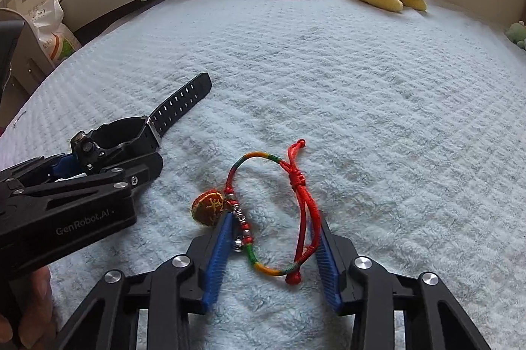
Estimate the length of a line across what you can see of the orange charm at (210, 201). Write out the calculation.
Actual size ≈ 2.0 cm
Edge pixels: (198, 222), (217, 190)
Size in pixels = √((217 − 198)² + (222 − 190)²) = 37 px
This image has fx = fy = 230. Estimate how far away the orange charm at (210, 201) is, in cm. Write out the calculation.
Depth = focal length × actual size / size in pixels = 230 × 2.0 / 37 = 12.4 cm
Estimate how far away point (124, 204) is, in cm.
8.9
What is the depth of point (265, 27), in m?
0.302
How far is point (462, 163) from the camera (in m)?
0.129
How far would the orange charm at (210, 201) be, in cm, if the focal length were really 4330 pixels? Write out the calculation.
Depth = focal length × actual size / size in pixels = 4330 × 2.0 / 37 = 234.1 cm
